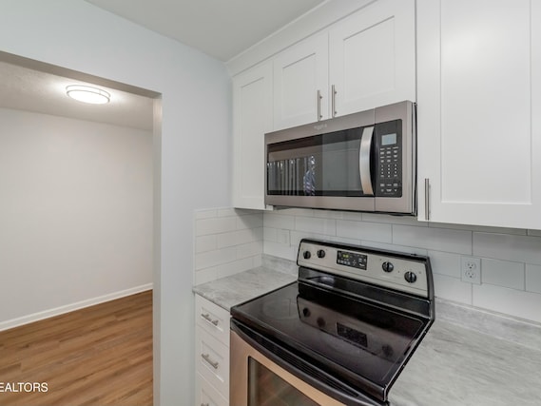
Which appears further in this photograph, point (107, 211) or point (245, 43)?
point (107, 211)

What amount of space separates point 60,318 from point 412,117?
160 inches

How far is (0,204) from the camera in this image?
2.73m

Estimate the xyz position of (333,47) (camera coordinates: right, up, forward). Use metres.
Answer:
(0.29, 0.73, 1.20)

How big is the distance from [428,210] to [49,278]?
13.0 feet

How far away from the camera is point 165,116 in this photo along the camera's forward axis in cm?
148

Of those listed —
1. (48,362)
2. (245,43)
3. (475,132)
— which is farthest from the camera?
(48,362)

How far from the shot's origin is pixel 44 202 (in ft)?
9.83

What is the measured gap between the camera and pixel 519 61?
30.9 inches

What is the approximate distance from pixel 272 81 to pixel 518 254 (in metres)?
1.41

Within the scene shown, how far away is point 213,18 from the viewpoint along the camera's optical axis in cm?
131

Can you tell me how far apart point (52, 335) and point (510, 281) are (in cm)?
380

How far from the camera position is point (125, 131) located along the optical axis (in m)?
3.64

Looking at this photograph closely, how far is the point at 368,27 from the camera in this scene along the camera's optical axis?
3.56 feet

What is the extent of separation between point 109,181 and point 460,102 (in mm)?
3885

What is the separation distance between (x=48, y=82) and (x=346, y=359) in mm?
2864

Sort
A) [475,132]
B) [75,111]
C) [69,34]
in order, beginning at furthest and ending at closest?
[75,111] > [69,34] > [475,132]

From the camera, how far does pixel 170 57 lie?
1495 mm

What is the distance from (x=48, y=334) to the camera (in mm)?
2668

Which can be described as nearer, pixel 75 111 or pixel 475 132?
pixel 475 132

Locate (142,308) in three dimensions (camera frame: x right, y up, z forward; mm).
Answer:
(-1676, -1375, 3295)

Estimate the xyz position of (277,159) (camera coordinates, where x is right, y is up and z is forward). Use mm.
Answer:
(35, 242, 1412)

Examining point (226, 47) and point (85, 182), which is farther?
point (85, 182)
